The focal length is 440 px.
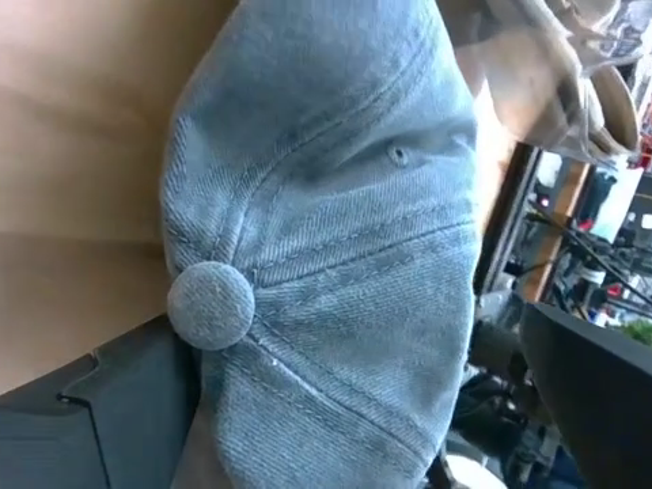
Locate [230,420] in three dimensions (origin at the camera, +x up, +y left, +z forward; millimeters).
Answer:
(-35, 19, 88)

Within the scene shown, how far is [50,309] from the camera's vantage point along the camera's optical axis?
12.0cm

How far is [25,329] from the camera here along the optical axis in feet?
0.38

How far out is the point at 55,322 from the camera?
4.80 inches

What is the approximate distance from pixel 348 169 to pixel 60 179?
7.3cm

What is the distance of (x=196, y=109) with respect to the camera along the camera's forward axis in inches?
3.53

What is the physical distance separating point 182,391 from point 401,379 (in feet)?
0.16

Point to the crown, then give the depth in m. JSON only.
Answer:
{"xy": [338, 204], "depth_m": 0.097}

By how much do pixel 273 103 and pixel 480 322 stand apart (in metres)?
0.48

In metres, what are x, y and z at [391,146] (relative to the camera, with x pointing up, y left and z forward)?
(0.023, -0.016, 0.105)

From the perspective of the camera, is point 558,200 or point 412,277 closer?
point 412,277

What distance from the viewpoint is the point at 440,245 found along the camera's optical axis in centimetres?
10.4

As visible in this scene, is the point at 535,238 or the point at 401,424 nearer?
the point at 401,424

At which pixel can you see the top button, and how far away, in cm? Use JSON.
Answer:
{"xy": [209, 302], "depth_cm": 8.2}

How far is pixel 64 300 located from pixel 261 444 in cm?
7.2

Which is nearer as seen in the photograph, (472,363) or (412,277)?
(412,277)

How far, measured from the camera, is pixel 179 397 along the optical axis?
8.5 cm

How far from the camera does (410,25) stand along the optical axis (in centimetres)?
9.9

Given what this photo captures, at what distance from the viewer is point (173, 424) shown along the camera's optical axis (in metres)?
0.08
